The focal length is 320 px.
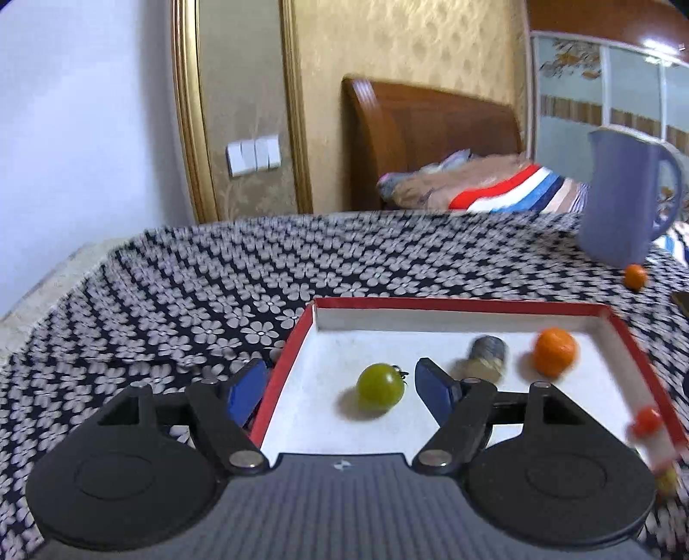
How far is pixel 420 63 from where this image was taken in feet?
4.249

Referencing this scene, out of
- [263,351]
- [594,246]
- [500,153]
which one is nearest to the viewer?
[263,351]

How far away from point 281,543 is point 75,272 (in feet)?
2.288

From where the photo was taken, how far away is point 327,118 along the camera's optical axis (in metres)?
1.076

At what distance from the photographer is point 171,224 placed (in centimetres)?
87.9

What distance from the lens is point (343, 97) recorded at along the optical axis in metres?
1.087

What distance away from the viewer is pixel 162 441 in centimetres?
6.0

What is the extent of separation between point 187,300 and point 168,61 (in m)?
0.750

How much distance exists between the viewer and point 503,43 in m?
1.777

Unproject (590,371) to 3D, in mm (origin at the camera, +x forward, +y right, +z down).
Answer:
(228, 234, 80)

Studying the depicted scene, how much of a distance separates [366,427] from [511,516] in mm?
188

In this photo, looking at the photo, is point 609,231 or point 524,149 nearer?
point 609,231

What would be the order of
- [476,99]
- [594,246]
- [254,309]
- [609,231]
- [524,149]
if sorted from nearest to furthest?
[254,309], [609,231], [594,246], [476,99], [524,149]

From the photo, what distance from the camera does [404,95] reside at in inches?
47.92

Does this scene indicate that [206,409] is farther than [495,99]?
No

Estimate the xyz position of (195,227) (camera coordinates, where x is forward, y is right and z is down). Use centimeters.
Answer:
(61.0, -30.1, -12.2)

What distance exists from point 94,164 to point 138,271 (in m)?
0.500

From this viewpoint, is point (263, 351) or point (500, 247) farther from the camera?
point (500, 247)

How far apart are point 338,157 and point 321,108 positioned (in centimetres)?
20.7

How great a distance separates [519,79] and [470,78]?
38.95 inches

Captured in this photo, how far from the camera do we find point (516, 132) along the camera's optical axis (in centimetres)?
208.1

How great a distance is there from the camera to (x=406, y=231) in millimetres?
523

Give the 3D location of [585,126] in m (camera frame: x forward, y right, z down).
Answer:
(2.299, 2.530, -1.662)
